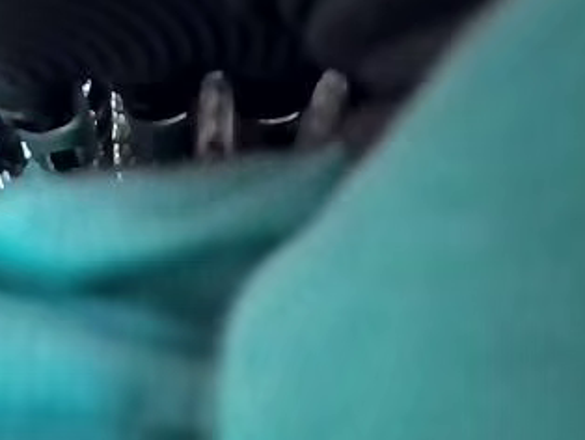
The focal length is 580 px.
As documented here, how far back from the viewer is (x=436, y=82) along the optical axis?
7.7 cm

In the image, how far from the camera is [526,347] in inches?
2.75

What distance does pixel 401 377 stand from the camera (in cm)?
7.2

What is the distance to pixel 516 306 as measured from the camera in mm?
71

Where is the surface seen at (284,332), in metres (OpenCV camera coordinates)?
(-0.001, 0.016, 0.081)

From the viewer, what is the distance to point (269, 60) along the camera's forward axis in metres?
0.083

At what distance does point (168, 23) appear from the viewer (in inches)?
3.14

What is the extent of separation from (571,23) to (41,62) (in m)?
0.068

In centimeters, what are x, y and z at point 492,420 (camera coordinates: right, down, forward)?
(2.3, 2.4, 6.8)

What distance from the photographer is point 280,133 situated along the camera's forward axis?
0.095 meters

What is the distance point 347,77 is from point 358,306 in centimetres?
3.0

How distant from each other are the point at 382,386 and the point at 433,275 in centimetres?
1.5

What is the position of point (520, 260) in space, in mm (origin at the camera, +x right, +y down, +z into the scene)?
(26, 5, 72)

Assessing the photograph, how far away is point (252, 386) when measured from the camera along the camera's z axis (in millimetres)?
80

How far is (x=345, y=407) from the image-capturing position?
0.073 m
